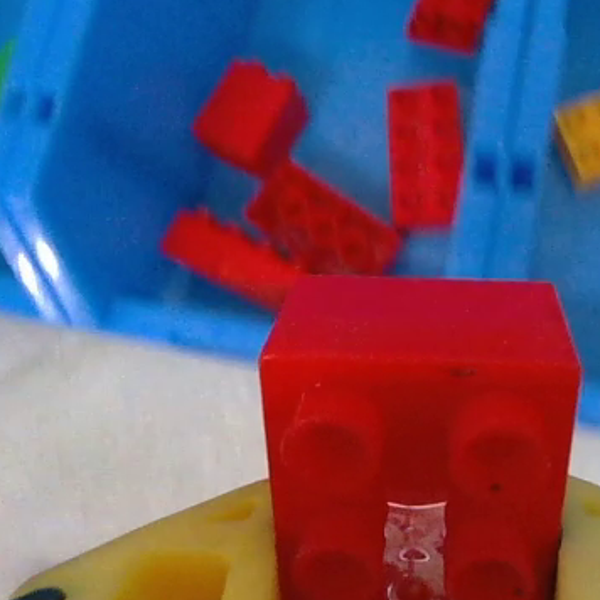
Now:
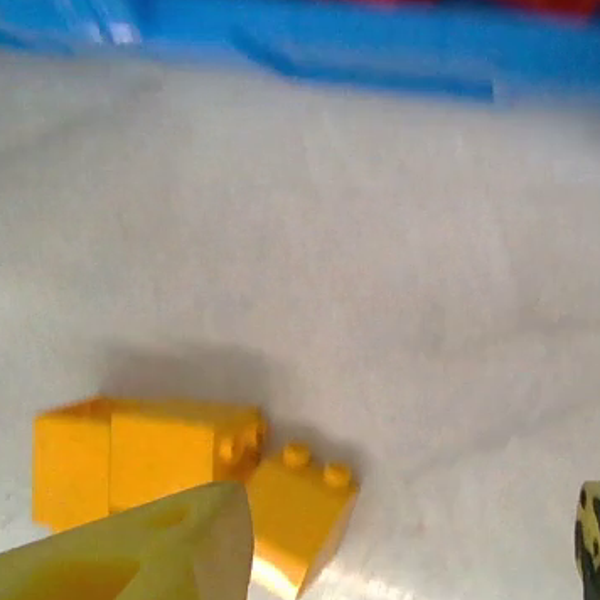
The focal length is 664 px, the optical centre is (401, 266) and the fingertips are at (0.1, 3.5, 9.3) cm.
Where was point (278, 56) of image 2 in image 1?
[201, 346]
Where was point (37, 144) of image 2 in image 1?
out of view
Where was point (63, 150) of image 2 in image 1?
[8, 387]
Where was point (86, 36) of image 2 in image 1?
[49, 318]
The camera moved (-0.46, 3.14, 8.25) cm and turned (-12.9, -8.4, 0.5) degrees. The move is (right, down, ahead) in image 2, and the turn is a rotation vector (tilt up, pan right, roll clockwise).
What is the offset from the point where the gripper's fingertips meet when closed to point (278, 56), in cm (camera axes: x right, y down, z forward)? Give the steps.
In image 1: (201, 346)
Lens distortion: small
With the camera's turn undone = (201, 346) rotated by (12.9, 8.4, -0.5) degrees = (304, 197)
Parallax in y = 197 − 56 = 141 px
Pixels from centre = 197 − 266 = -69 px
Depth = (focal length × move down − pixels from centre × move ahead) ÷ parallax = (664 × 3.14 − (-69) × 8.25) ÷ 141 = (2084.96 − (-569.25)) ÷ 141 = 2654.21 ÷ 141 = 18.8 cm
Right of the camera = (x − centre x) × depth ÷ focal length = (278 − 401) × 18.8 ÷ 664 = -3.5 cm
Down from the camera = (y − centre y) × depth ÷ focal length = (56 − 266) × 18.8 ÷ 664 = -5.9 cm
Offset = (right, down, depth) − fingertips = (-3.5, -5.9, 18.8) − (0.1, 3.5, 9.3) = (-3.6, -9.4, 9.5) cm
If I closed now, would that point be between the fingertips? no
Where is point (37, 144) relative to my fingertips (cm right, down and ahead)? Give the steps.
In image 1: out of view, so can't triangulate
Estimated depth ≈ 26.3 cm
Right of the camera = (x − centre x) × depth ÷ focal length = (37 − 401) × 26.3 ÷ 664 = -14.4 cm
Down from the camera = (y − centre y) × depth ÷ focal length = (144 − 266) × 26.3 ÷ 664 = -4.8 cm
Offset = (right, down, depth) − fingertips = (-14.4, -4.8, 26.3) − (0.1, 3.5, 9.3) = (-14.5, -8.3, 17.0) cm
If I closed now, would that point be between the fingertips? no
